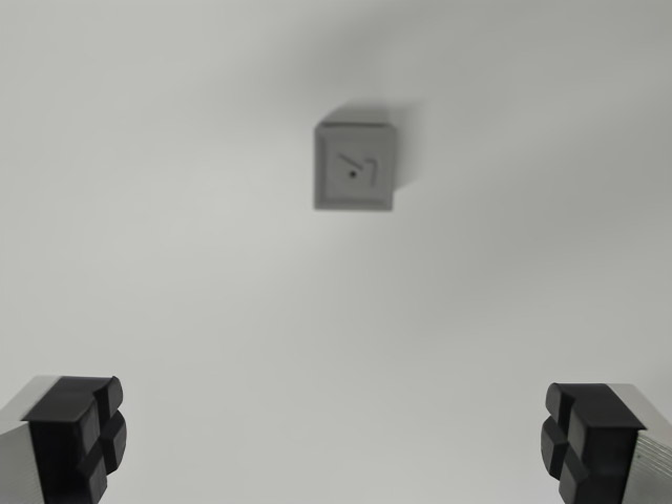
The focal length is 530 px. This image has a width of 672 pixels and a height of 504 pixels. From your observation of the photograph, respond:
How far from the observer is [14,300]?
1.455ft

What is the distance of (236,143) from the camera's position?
15.79 inches

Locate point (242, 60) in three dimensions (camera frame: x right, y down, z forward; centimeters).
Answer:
(-7.3, -13.9, 38.4)

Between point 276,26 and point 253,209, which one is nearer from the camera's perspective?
point 276,26

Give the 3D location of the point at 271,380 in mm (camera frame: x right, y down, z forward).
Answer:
(-63, 110, 460)

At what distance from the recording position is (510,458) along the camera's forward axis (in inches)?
18.79

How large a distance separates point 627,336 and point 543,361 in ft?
0.229

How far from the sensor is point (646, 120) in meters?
0.389

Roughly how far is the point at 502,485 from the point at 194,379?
292 millimetres

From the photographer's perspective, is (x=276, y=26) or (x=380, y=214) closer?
(x=276, y=26)

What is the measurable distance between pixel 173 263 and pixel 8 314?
150 mm

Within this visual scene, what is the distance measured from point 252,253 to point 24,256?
18.4cm

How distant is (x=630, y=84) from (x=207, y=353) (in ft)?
1.271

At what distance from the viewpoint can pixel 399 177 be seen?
0.406 meters

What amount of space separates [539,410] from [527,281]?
119 millimetres

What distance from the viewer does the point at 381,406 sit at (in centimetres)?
46.5

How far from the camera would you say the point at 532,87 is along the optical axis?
1.261ft

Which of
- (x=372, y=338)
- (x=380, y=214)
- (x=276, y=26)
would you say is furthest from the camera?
(x=372, y=338)

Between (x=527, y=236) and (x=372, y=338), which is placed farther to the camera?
(x=372, y=338)

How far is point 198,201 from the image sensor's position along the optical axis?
41.5 centimetres

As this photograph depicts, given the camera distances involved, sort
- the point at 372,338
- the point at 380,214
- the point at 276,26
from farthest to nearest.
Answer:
the point at 372,338 → the point at 380,214 → the point at 276,26

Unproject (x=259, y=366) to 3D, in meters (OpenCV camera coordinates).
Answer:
(-0.072, 0.097, 0.456)

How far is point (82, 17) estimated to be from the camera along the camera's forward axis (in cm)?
37.8
